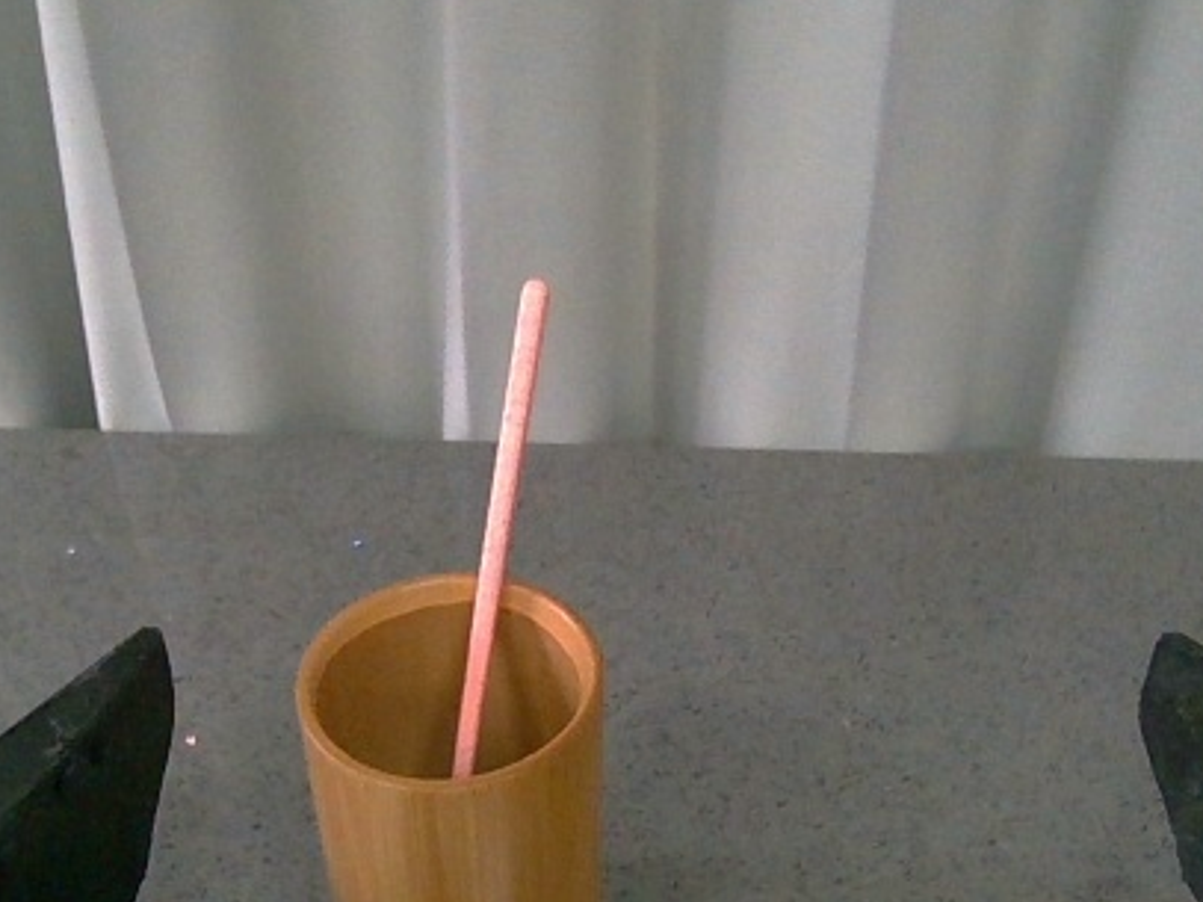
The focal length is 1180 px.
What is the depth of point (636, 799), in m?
0.444
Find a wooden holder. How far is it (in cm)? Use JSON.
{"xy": [462, 879], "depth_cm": 29.9}
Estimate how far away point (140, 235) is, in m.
0.605
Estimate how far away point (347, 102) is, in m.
0.598
